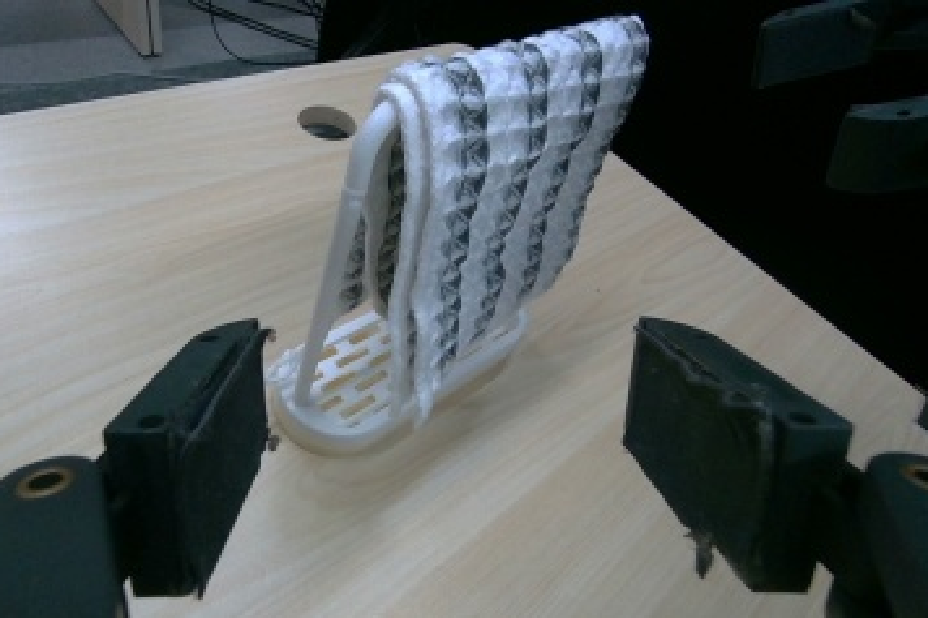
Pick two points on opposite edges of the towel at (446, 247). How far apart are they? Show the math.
Physical size ≈ 13.2 cm
Edge pixels: (391, 392), (528, 37)
Size in pixels = sqrt((528 - 391)^2 + (392 - 37)^2) = 381 px
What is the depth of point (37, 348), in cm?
28.8
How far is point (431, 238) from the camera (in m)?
0.175
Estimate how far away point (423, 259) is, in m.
0.179
